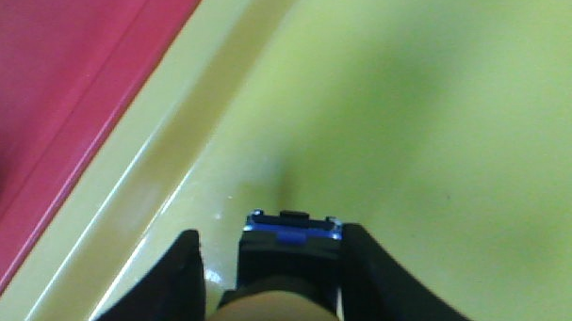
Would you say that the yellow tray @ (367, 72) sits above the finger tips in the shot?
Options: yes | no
yes
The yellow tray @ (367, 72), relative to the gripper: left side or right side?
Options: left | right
right
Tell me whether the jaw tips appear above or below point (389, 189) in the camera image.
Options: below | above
below
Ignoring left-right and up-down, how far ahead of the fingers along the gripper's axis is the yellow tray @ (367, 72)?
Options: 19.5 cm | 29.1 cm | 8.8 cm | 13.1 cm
8.8 cm
